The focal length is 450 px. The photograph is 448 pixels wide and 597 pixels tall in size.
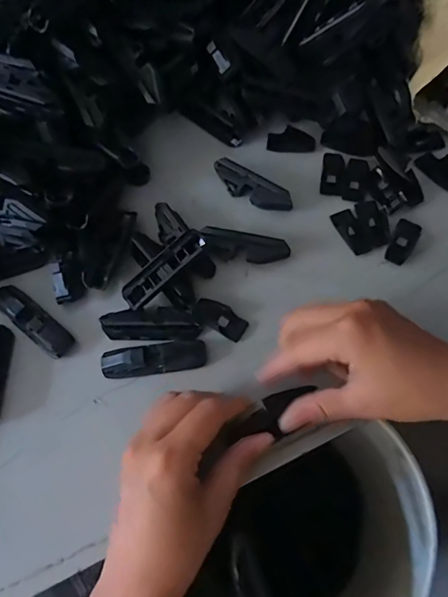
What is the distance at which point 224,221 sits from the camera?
0.37 metres

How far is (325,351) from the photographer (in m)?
0.27

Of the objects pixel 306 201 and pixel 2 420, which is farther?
pixel 306 201

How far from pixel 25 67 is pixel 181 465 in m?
0.31

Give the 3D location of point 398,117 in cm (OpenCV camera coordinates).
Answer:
(15.2, -15.8, 39.1)

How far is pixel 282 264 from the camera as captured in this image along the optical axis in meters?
0.36

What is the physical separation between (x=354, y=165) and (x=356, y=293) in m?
0.12

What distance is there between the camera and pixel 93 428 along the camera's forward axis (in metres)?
0.31

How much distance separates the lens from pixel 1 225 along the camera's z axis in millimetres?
322

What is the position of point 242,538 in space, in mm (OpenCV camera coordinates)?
(24, 325, 608)

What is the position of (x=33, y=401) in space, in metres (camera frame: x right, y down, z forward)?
(-0.136, 0.074, 0.322)

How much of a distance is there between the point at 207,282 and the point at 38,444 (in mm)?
166

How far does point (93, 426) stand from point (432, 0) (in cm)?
44.6

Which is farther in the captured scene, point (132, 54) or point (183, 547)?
point (132, 54)

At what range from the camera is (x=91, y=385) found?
0.33 metres

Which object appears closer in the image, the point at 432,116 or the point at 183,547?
the point at 183,547

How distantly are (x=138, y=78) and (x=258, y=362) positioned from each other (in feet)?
0.81

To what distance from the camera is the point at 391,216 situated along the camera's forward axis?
1.198 ft

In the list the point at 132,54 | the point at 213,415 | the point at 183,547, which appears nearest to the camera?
the point at 183,547

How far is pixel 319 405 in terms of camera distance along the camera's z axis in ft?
0.89

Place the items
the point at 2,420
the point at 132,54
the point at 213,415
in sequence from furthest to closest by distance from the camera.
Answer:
the point at 132,54, the point at 2,420, the point at 213,415

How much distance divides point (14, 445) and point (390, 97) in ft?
1.35

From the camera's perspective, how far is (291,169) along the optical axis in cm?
38.9
